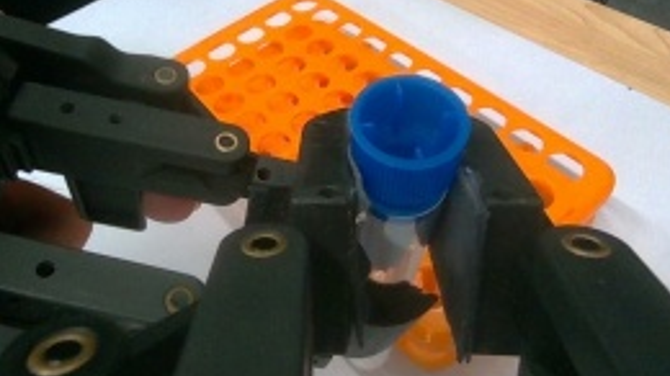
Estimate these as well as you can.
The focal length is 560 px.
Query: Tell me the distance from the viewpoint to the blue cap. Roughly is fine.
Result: Somewhere near 7 cm.
